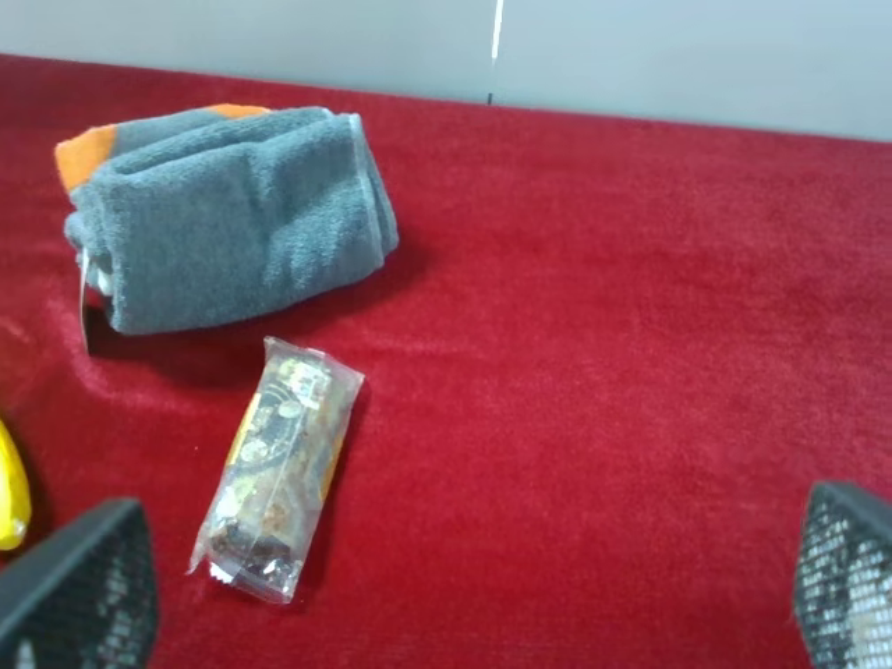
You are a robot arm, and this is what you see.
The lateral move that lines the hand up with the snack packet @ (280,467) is 0.082 metres left.
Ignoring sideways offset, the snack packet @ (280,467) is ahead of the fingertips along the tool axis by 0.250 metres.
